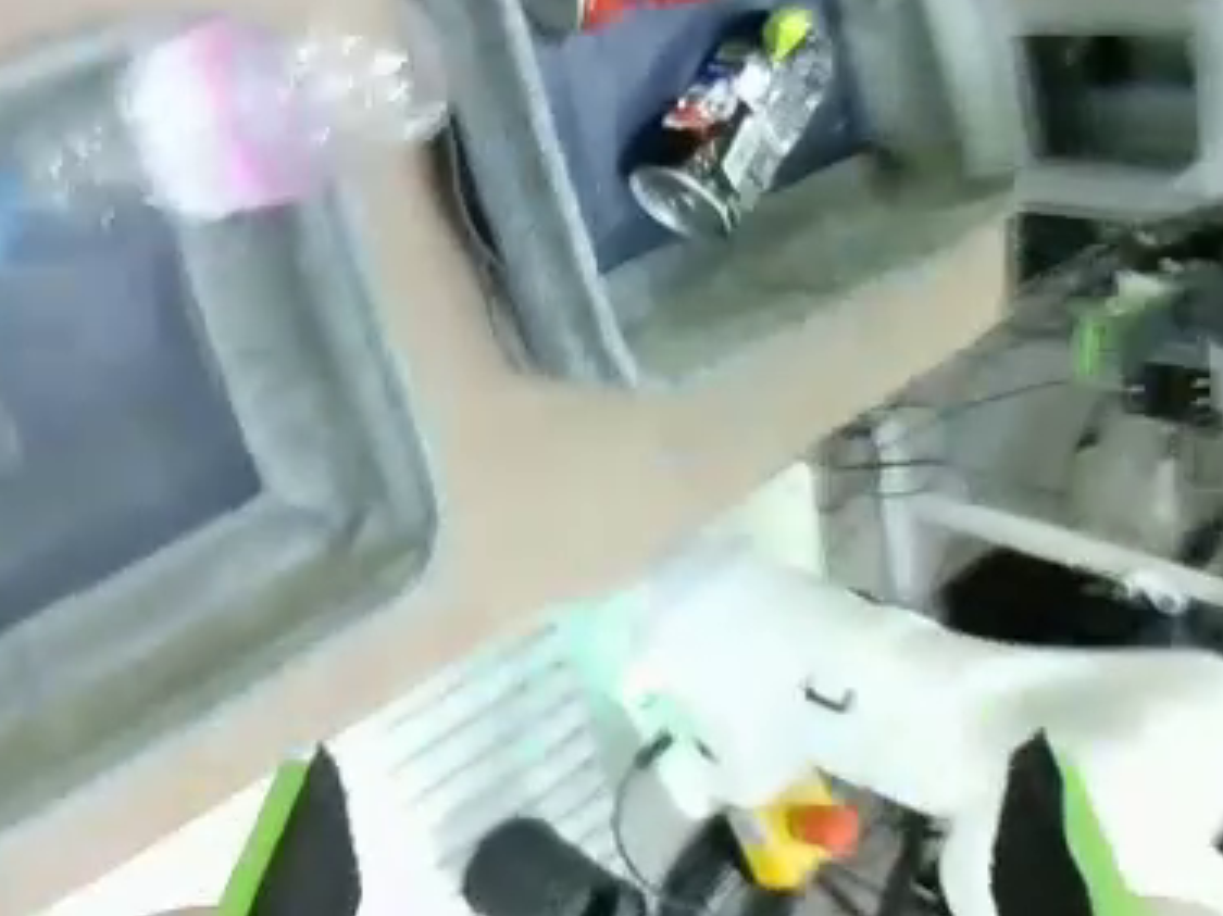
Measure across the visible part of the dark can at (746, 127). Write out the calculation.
True size ≈ 5.7 cm
Edge pixels: (692, 82), (785, 159)
Apparent size = √((785 − 692)² + (159 − 82)²) = 121 px
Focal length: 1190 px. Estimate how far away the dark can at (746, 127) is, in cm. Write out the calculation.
Depth = focal length × true size ÷ apparent size = 1190 × 5.7 ÷ 121 = 56.1 cm
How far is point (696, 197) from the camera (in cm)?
51.2
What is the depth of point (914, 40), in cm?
57.8
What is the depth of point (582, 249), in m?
0.438
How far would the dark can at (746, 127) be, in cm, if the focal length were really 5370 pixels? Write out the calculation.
Depth = focal length × true size ÷ apparent size = 5370 × 5.7 ÷ 121 = 253.0 cm
